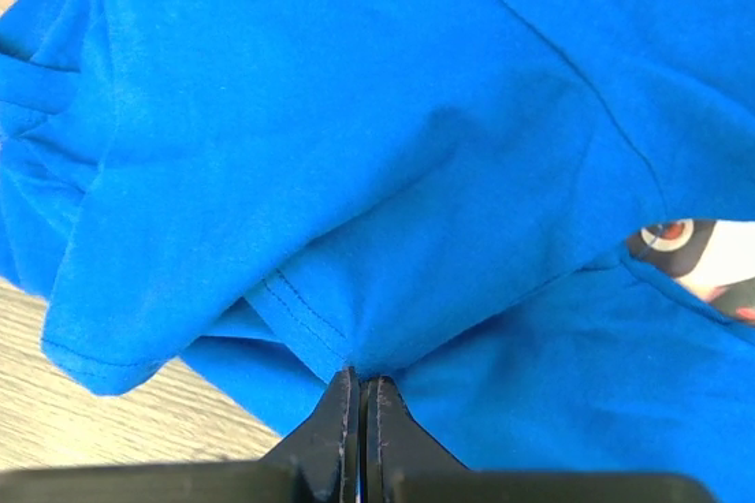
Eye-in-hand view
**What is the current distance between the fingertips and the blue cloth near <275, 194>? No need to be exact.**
6 centimeters.

